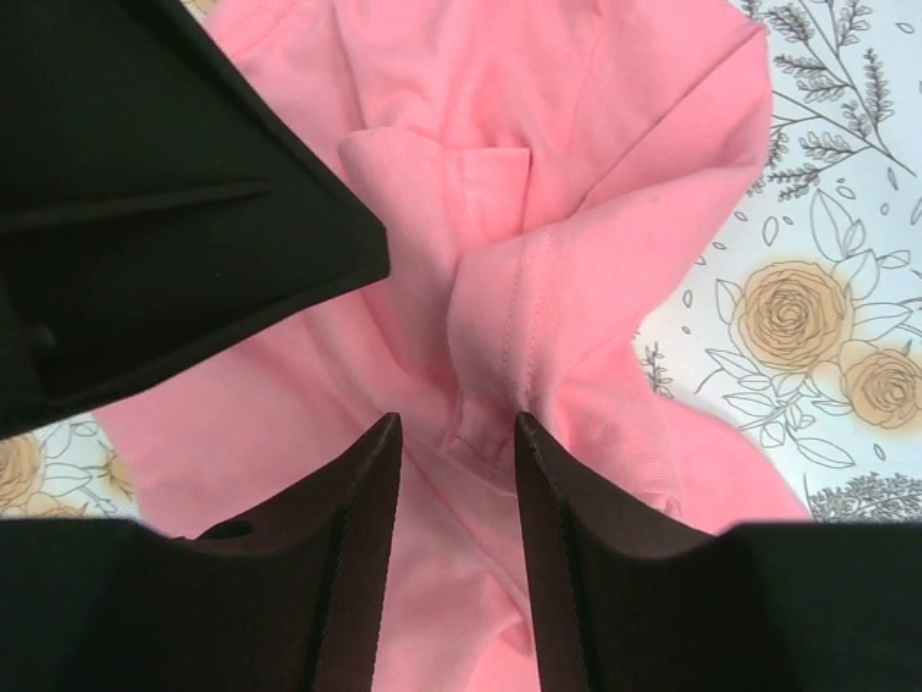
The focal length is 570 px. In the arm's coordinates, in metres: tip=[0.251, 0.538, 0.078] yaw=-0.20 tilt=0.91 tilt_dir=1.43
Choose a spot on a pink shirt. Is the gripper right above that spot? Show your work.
Pink shirt: pixel (576, 144)
Spot straight below the gripper: (460, 420)
Offset right in the picture ≈ 0.038 m
Offset up in the picture ≈ 0.093 m
Picture right, in the arm's axes = (cos(yaw), sin(yaw)) = (cos(-0.20), sin(-0.20)) = (0.980, -0.199)
Picture up, in the arm's axes = (-sin(yaw), cos(yaw)) = (0.199, 0.980)
Move = offset right × picture right + offset up × picture up = 0.038 × (0.980, -0.199) + 0.093 × (0.199, 0.980) = (0.056, 0.084) m
Goal = tip + move = (0.251, 0.538) + (0.056, 0.084) = (0.307, 0.622) m
Distance to move = √(0.056² + 0.084²) = 0.101 m
Lined up (within 0.02 m)? 0.101 ≥ 0.02, so no
